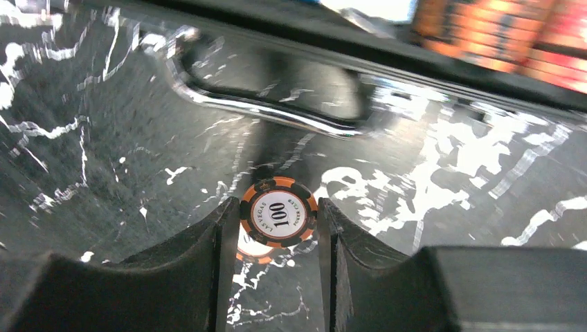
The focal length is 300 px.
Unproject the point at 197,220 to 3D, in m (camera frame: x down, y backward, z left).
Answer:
(0.032, -0.186, 0.060)

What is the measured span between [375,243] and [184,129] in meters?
0.123

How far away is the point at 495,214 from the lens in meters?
0.177

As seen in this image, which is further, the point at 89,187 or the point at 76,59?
the point at 89,187

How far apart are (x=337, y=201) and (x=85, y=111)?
0.496 ft

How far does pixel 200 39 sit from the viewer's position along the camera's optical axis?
5.89 inches

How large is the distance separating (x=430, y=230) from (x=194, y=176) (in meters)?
0.146

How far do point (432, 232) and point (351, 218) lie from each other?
0.051 m

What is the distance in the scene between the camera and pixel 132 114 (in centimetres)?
16.5

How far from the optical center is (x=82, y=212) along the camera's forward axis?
188mm

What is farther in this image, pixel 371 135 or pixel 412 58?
pixel 371 135

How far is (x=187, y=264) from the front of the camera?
0.070 metres

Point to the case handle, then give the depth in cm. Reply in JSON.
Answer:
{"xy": [263, 114], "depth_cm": 15.4}

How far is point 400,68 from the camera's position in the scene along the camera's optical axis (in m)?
0.118

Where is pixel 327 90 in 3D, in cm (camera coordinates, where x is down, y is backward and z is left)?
(-4.1, -15.6, -1.8)

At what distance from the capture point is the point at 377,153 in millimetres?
167

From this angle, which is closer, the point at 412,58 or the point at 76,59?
the point at 412,58

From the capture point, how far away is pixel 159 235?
191mm
